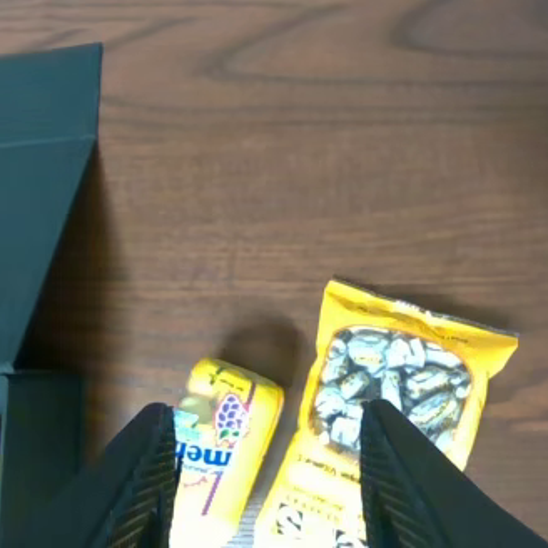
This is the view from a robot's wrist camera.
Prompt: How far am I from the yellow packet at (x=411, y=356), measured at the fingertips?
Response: about 22 centimetres

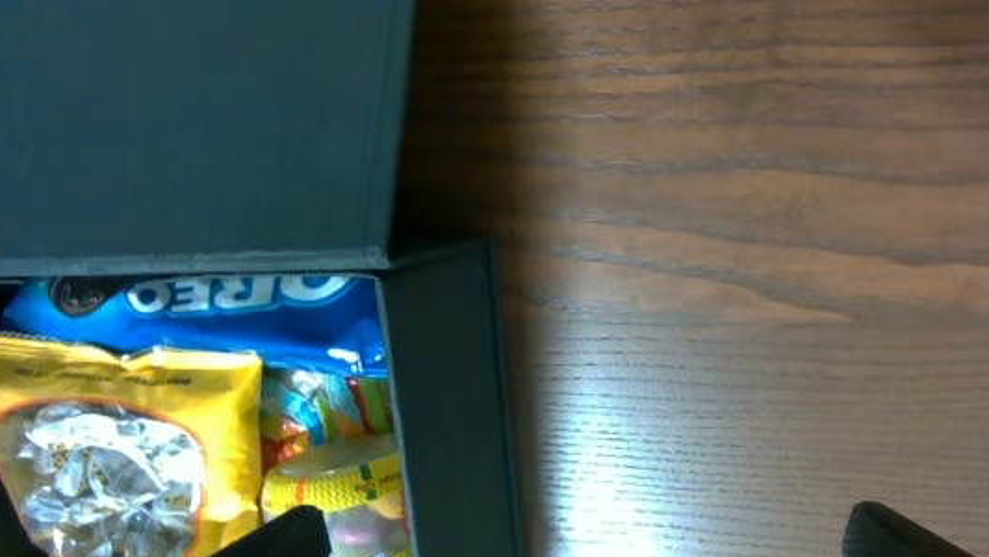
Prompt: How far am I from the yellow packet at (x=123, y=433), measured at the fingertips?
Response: about 20 centimetres

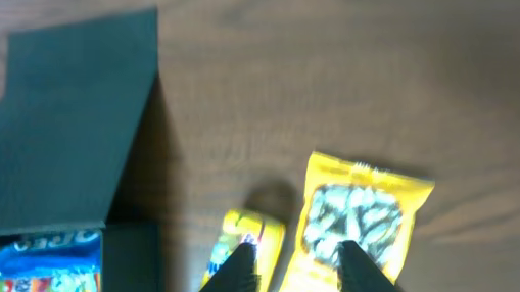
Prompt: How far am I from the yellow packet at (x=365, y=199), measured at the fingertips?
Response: about 20 centimetres

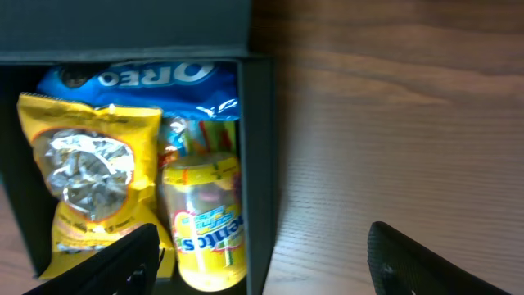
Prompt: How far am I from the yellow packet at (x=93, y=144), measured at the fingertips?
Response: about 17 centimetres

